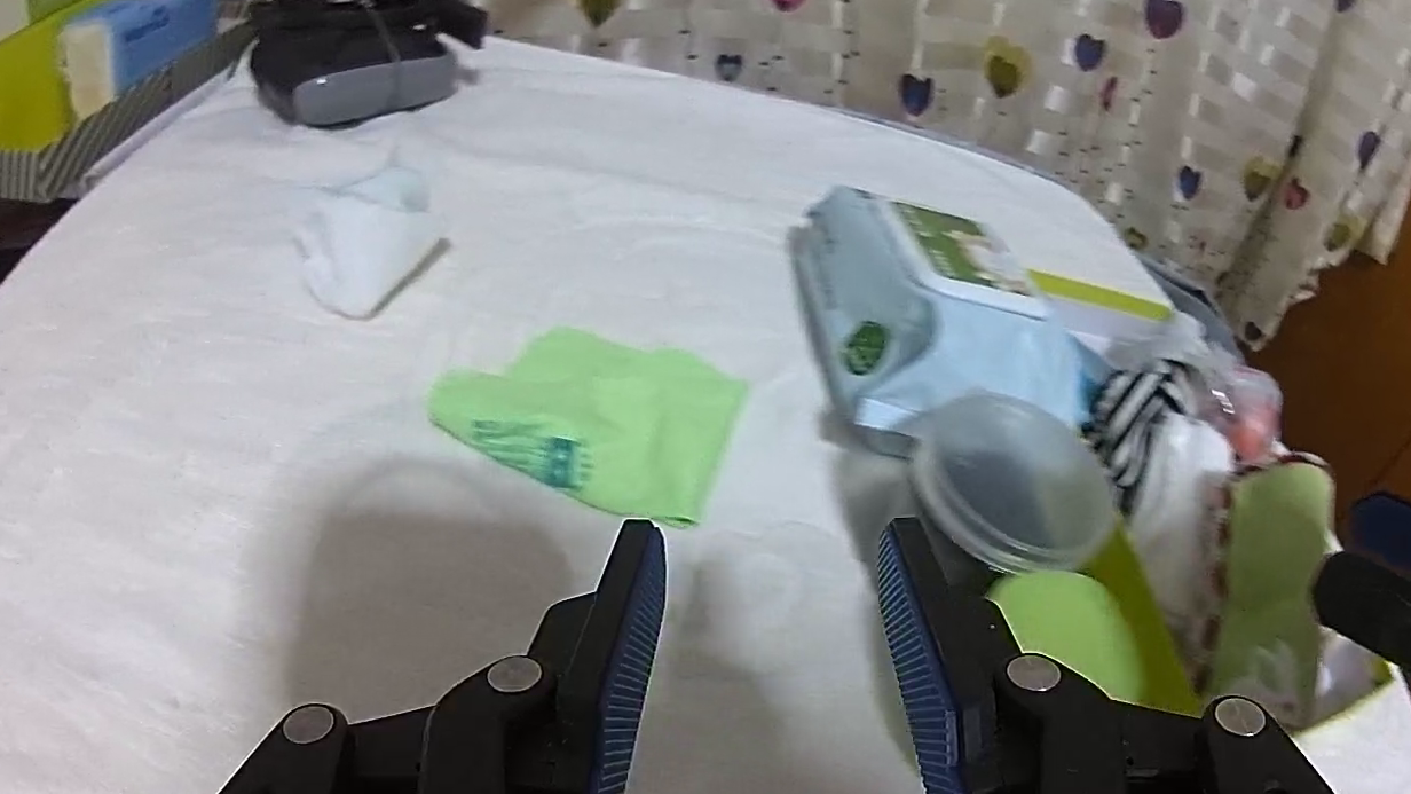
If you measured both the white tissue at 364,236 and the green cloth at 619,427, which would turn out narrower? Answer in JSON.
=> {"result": "white tissue"}
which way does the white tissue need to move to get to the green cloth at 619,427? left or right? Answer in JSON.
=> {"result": "right"}
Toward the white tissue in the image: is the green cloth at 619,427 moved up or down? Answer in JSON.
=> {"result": "up"}
